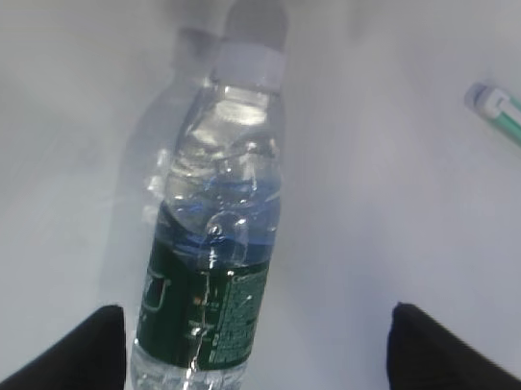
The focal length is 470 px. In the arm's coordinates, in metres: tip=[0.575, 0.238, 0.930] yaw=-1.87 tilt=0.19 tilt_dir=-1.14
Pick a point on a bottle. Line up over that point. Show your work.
Bottle: at (217, 220)
Where the gripper would land: (225, 233)
Gap right in the image ≈ -0.003 m
Gap up in the image ≈ 0.006 m
Image right, in the arm's axes = (cos(yaw), sin(yaw)) = (cos(-1.87), sin(-1.87)) = (-0.295, -0.956)
Image up, in the arm's axes = (-sin(yaw), cos(yaw)) = (0.956, -0.295)
Move = gap right × image right + gap up × image up = -0.003 × (-0.295, -0.956) + 0.006 × (0.956, -0.295) = (0.007, 0.001) m
Goal = tip + move = (0.575, 0.238) + (0.007, 0.001) = (0.582, 0.239) m
Length of the move = √(0.007² + 0.001²) = 0.007 m
Lined up before moving (within 0.02 m)? 0.007 < 0.02, so yes
